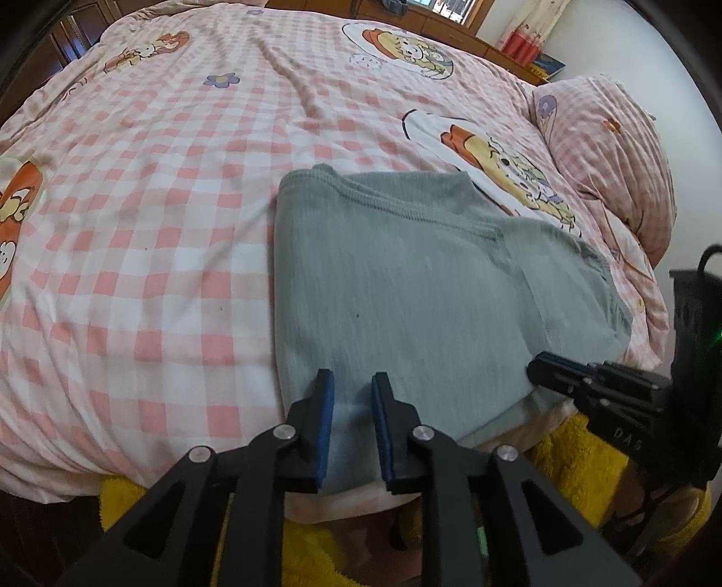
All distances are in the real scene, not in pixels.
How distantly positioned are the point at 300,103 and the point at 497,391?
1.178 feet

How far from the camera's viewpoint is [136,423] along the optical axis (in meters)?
0.10

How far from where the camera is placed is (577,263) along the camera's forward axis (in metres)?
0.26

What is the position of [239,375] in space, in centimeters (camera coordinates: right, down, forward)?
(-5.2, 3.2, 12.2)

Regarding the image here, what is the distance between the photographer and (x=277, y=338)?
13.0 centimetres

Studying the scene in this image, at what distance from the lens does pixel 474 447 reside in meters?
0.14

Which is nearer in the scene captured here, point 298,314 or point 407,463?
point 407,463

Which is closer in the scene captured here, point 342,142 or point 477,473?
point 477,473

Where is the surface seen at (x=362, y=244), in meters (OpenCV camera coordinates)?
(0.008, -0.038, 0.159)

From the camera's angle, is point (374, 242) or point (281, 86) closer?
point (374, 242)

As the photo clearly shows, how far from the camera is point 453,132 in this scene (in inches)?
13.34

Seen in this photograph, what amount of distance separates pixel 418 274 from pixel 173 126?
273mm

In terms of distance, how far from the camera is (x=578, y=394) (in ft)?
0.41

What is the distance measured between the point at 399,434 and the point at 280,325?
0.253 ft

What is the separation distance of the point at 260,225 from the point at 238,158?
8.4cm

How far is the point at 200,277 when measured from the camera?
133 mm

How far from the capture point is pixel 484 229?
0.21 meters

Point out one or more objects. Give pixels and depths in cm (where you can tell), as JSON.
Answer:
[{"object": "pink checked pillow", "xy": [608, 149]}, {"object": "pink checked bed cover", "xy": [158, 180], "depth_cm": 15.3}]
